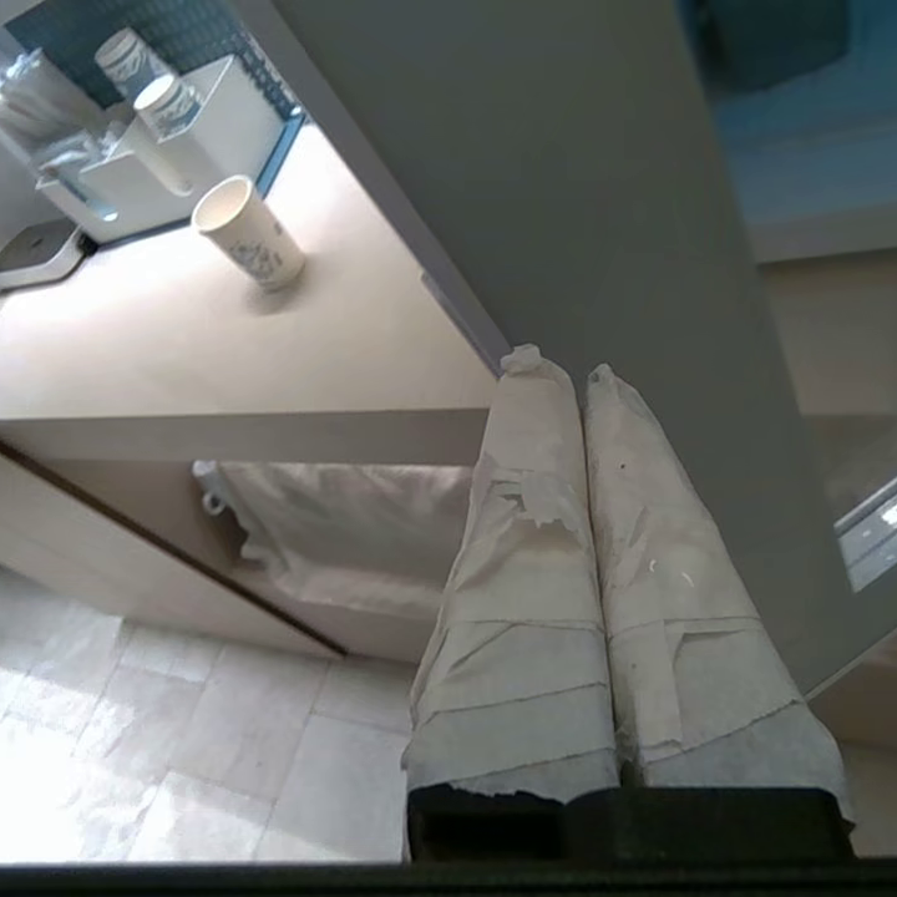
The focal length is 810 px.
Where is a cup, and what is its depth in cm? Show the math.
Location: (236, 222)
Endpoints: (209, 190), (295, 276)
Apparent size = √((295 - 209)² + (276 - 190)²) = 122 px
Physical size ≈ 11.1 cm
Distance from the camera = focal length · physical size / apparent size = 810 · 11.1 / 122 = 73.7 cm
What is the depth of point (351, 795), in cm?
150.1
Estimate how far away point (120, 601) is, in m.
1.786
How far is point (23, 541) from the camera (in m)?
1.506
